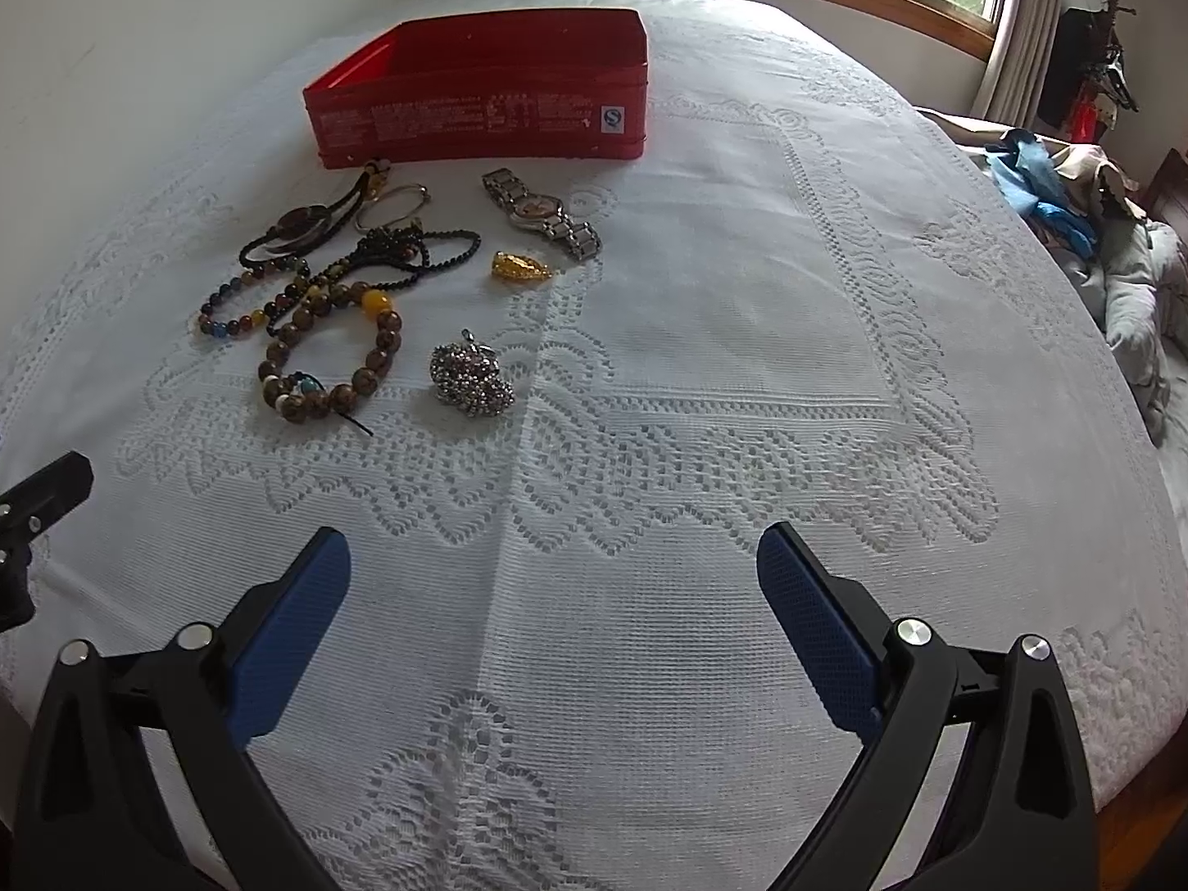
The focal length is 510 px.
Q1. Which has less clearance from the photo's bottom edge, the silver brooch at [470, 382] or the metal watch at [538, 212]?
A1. The silver brooch

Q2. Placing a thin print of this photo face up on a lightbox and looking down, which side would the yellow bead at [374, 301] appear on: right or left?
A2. Left

